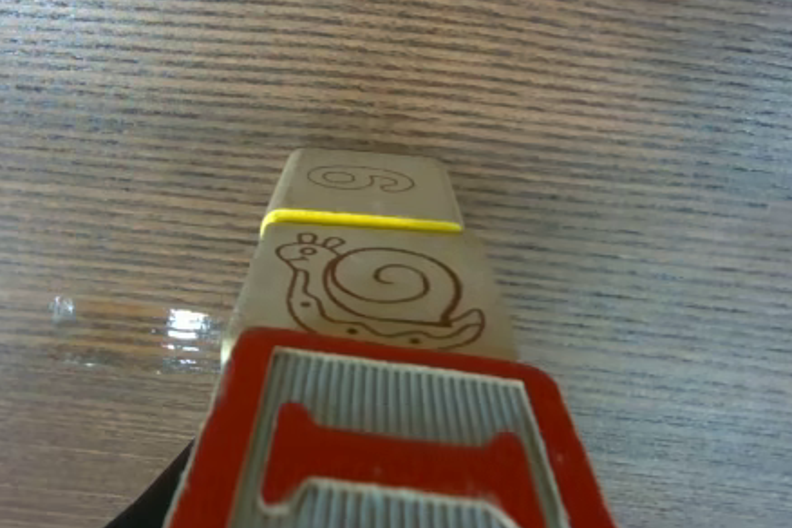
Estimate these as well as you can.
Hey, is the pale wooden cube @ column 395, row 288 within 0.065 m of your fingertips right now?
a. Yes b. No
a

